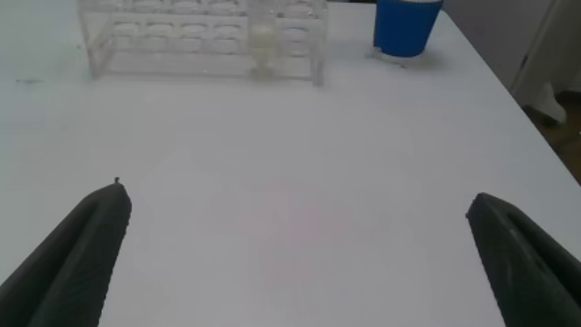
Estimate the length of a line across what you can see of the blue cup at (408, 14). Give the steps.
Real span ≈ 6.3 cm
Edges: (376, 11), (436, 17)
Span in the image = √((436 - 376)² + (17 - 11)²) = 60 px
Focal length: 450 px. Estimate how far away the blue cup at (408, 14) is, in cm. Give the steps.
Depth = focal length · real span / span in the image = 450 · 6.3 / 60 = 47.2 cm
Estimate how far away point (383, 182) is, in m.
0.354
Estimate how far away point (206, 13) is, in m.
0.451
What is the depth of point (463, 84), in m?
0.472
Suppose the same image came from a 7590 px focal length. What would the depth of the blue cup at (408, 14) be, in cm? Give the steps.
Depth = focal length · real span / span in the image = 7590 · 6.3 / 60 = 797.0 cm
